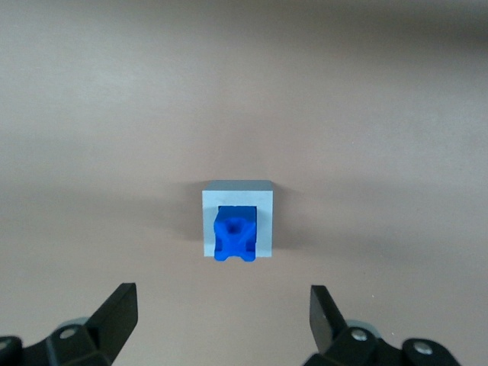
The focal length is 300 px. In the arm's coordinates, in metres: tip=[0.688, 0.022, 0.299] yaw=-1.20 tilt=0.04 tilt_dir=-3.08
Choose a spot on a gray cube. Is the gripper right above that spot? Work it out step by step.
Gray cube: pixel (238, 197)
Going straight down, the gripper lands at: (242, 196)
Error right in the image ≈ -0.005 m
Error up in the image ≈ -0.002 m
Image right, in the arm's axes = (cos(yaw), sin(yaw)) = (cos(-1.20), sin(-1.20)) = (0.362, -0.932)
Image up, in the arm's axes = (-sin(yaw), cos(yaw)) = (0.932, 0.362)
Move = error right × image right + error up × image up = -0.005 × (0.362, -0.932) + (-0.002) × (0.932, 0.362) = (-0.004, 0.004) m
Goal = tip + move = (0.688, 0.022) + (-0.004, 0.004) = (0.684, 0.026) m
Distance to move = √((-0.004)² + 0.004²) = 0.006 m
Lined up (within 0.02 m)? 0.006 < 0.02, so yes
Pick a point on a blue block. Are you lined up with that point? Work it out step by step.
Blue block: pixel (234, 235)
Going straight down, the gripper lands at: (242, 196)
Error right in the image ≈ -0.007 m
Error up in the image ≈ -0.028 m
Image right, in the arm's axes = (cos(yaw), sin(yaw)) = (cos(-1.20), sin(-1.20)) = (0.362, -0.932)
Image up, in the arm's axes = (-sin(yaw), cos(yaw)) = (0.932, 0.362)
Move = error right × image right + error up × image up = -0.007 × (0.362, -0.932) + (-0.028) × (0.932, 0.362) = (-0.029, -0.004) m
Goal = tip + move = (0.688, 0.022) + (-0.029, -0.004) = (0.659, 0.018) m
Distance to move = √((-0.029)² + (-0.004)²) = 0.029 m
Lined up (within 0.02 m)? 0.029 ≥ 0.02, so no
